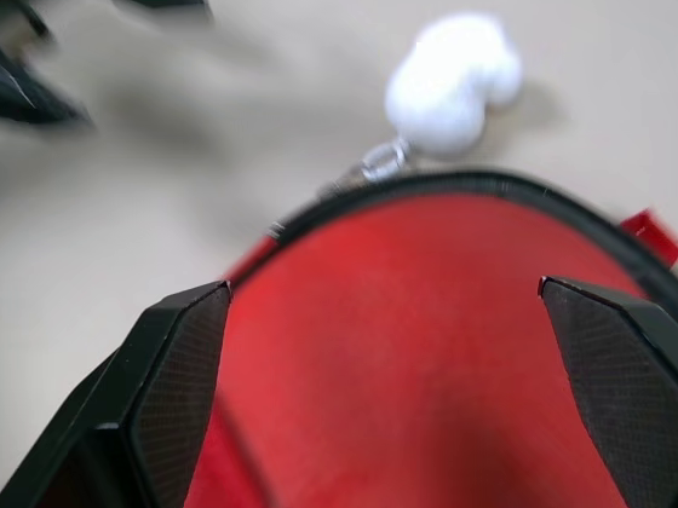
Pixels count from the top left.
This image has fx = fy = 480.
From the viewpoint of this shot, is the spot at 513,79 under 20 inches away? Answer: yes
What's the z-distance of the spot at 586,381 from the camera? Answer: Maybe 3.5 inches.
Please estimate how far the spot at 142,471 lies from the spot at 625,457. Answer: Close to 2.8 inches.
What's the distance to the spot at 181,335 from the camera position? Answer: Roughly 2.9 inches from the viewpoint.
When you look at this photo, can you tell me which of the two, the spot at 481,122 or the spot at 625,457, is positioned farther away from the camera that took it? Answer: I think the spot at 481,122.
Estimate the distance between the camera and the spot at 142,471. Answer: Depth: 2.4 inches.
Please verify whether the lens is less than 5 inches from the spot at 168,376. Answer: yes
